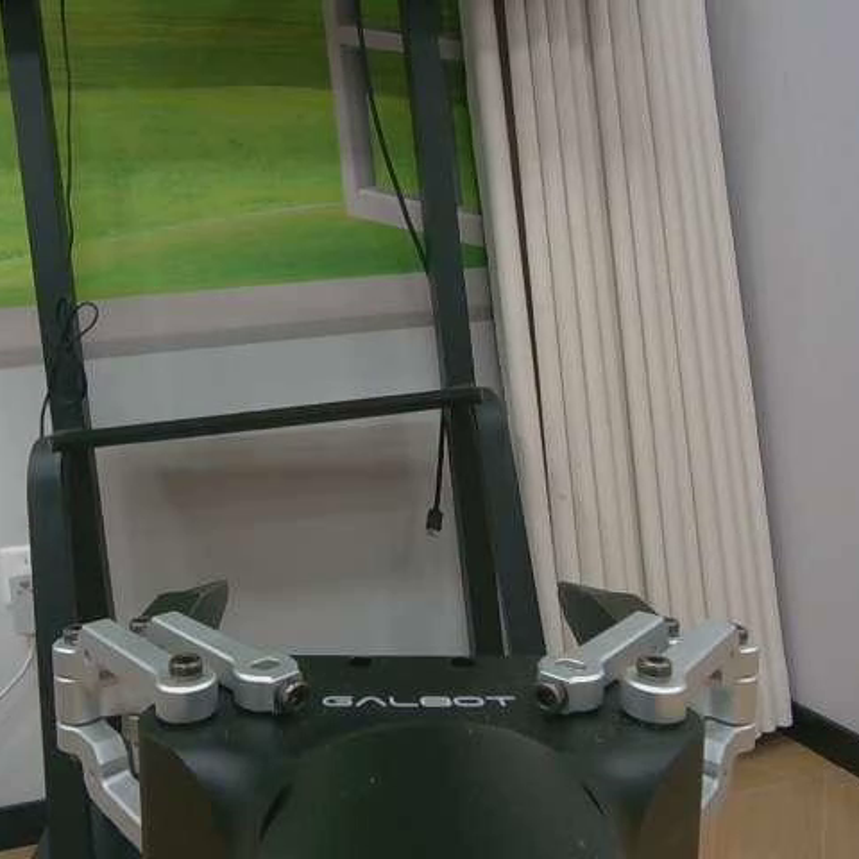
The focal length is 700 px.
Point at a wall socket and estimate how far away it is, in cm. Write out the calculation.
Pixel: (17, 582)
Edges: (13, 546), (18, 632)
Size in pixels = sqrt((18 - 13)^2 + (632 - 546)^2) = 86 px
Physical size: about 12.2 cm
Depth = focal length * physical size / size in pixels = 700 * 12.2 / 86 = 99.3 cm
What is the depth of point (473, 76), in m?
1.016
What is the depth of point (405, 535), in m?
1.109
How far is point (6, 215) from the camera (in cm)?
99.5
